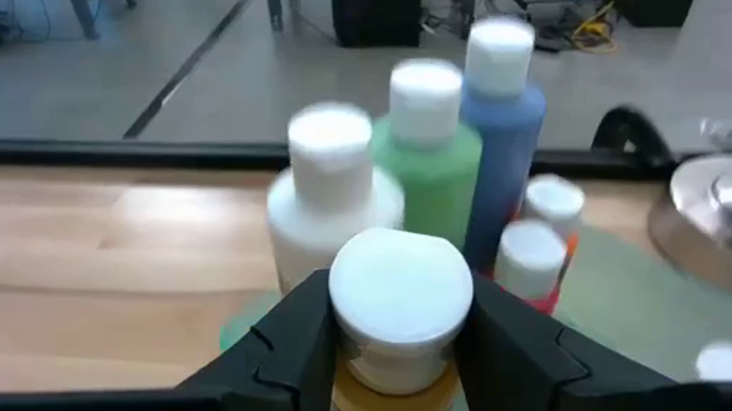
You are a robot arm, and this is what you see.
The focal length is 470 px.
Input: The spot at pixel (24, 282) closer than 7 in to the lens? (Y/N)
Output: N
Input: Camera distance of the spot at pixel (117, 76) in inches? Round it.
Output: 100
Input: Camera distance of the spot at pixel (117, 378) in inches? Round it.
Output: 10
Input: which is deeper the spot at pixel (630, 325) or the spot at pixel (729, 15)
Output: spot at pixel (729, 15)
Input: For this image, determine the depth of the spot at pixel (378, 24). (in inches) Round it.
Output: 102
